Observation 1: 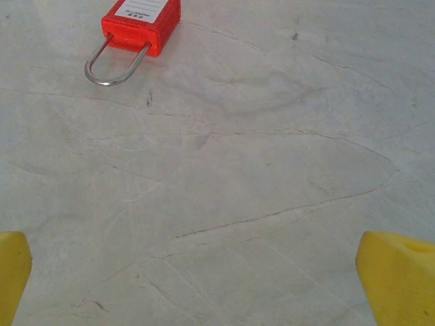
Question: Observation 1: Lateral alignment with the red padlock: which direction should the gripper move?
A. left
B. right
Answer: A

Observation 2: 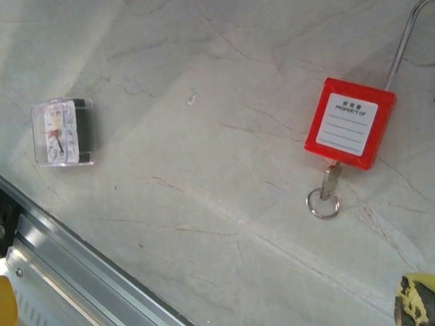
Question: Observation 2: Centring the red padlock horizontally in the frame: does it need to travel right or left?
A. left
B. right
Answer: A

